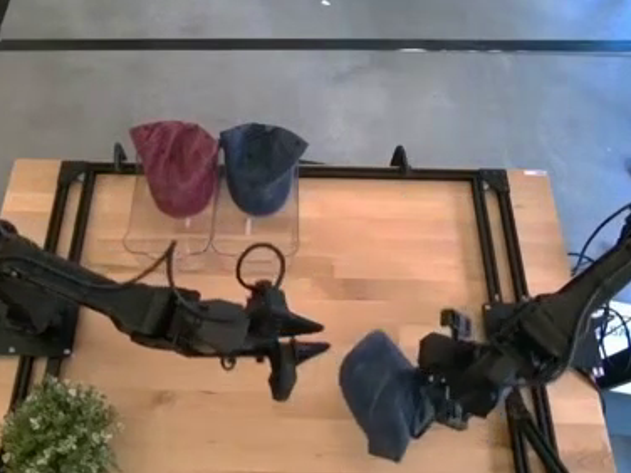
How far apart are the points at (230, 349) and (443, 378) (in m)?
0.303
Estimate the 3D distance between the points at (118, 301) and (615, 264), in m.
0.636
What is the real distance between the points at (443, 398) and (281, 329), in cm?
25.9
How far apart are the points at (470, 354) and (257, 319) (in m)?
0.322
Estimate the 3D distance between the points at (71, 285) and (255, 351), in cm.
25.1
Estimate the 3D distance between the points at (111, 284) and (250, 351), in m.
0.201
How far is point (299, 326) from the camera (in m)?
0.775
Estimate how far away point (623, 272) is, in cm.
67.8
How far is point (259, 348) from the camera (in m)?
0.715
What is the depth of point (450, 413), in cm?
77.4
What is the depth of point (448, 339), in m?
0.784
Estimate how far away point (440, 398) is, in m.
0.783
